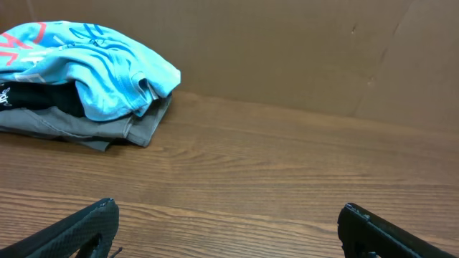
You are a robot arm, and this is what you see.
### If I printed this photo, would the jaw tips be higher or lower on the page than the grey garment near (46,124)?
lower

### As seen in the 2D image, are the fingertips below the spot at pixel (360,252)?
no

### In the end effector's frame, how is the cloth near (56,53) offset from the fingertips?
left by 9.4 inches; up by 1.1 inches; forward by 10.2 inches

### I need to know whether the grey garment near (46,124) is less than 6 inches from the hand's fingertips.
no

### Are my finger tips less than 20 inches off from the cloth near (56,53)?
yes

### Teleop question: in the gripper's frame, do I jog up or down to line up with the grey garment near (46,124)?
down

